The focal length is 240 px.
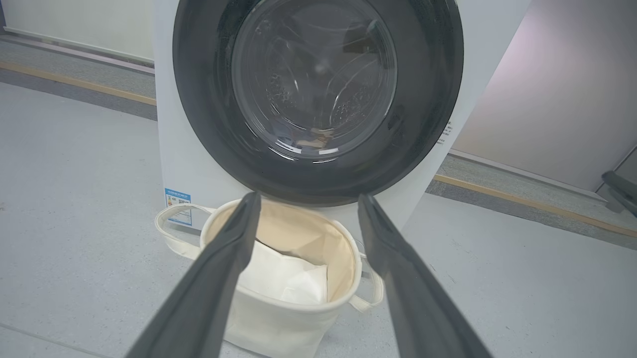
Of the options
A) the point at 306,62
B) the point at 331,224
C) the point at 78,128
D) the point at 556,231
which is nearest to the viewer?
the point at 306,62

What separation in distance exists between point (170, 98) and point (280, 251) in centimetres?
42.4

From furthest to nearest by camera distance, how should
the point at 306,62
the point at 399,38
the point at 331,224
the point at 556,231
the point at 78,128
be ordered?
the point at 556,231 > the point at 78,128 > the point at 331,224 > the point at 306,62 > the point at 399,38

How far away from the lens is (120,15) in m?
1.211

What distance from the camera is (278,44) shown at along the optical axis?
0.443 metres

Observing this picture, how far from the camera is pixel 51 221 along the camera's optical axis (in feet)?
1.997

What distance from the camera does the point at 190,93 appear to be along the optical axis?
1.448ft

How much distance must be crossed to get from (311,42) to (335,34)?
1.74 inches

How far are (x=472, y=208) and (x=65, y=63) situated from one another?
7.499ft

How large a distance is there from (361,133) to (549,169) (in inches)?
66.97

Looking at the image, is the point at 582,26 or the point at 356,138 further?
the point at 582,26

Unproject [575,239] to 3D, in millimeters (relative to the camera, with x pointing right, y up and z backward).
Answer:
(1387, -349, -1246)

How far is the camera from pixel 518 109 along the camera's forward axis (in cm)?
132.0

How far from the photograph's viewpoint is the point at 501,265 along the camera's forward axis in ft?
3.053

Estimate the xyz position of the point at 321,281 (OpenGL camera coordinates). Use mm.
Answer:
(9, -246, -559)

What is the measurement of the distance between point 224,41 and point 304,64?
0.147m

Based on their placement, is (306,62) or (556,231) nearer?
(306,62)

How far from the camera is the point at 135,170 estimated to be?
0.871 meters

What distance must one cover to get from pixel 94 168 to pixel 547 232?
6.699 feet

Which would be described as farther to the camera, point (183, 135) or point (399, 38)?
point (183, 135)

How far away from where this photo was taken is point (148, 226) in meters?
0.674

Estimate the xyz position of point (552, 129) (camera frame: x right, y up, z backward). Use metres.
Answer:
(1.355, 0.264, -1.354)

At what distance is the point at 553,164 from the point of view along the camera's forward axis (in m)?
1.465
